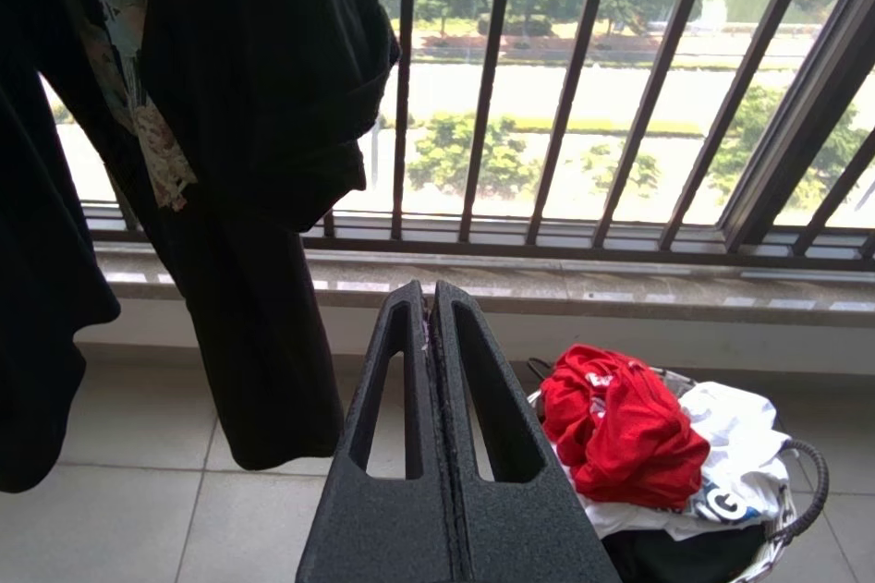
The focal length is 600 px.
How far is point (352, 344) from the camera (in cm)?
130.5
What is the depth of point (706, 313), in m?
1.18
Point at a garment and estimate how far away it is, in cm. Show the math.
Location: (629, 449)
Edges: (563, 355), (670, 507)
Size in pixels = sqrt((670 - 563)^2 + (507 - 355)^2) = 186 px
True size ≈ 22.4 cm
Depth = focal length * true size / size in pixels = 600 * 22.4 / 186 = 72.3 cm
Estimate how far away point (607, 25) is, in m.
0.99
